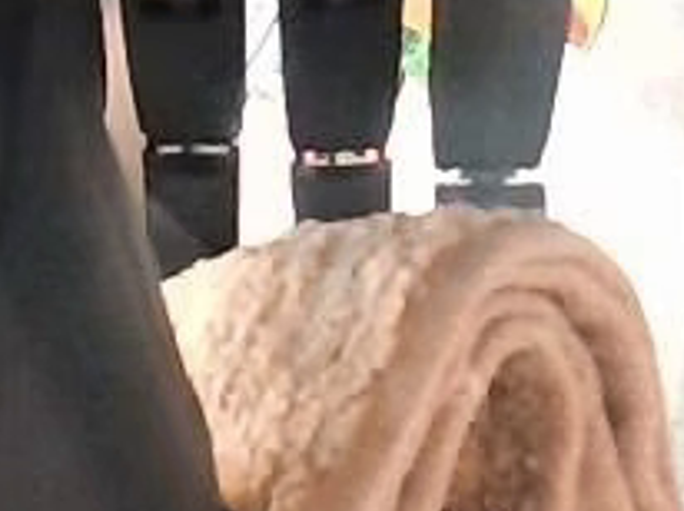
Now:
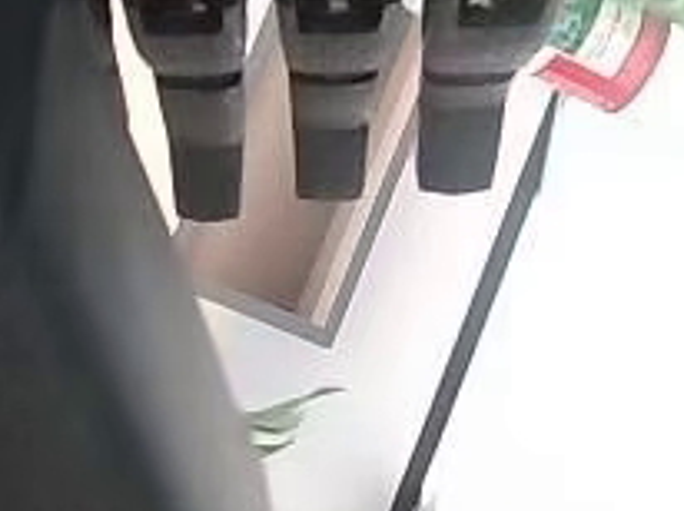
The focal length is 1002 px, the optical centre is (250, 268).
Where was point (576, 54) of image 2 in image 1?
hidden
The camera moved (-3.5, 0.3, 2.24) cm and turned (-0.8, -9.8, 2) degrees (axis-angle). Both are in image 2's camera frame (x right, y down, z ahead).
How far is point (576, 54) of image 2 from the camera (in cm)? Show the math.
Same point in image 1: hidden, so can't triangulate
Depth by eye ≈ 53.8 cm
